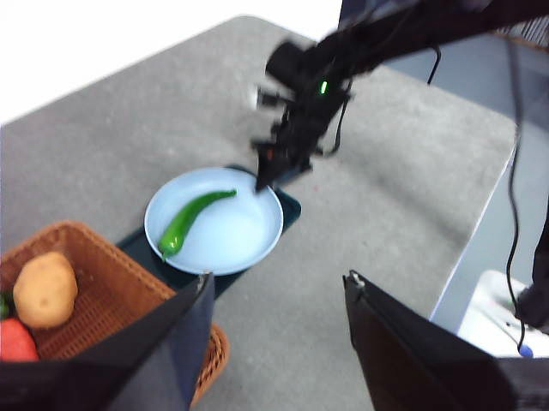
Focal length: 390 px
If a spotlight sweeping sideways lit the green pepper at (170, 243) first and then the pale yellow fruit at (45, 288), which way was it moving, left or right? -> Left.
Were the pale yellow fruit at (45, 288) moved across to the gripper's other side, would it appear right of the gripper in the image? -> Yes.
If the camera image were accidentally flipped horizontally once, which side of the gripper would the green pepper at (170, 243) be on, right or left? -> Right.
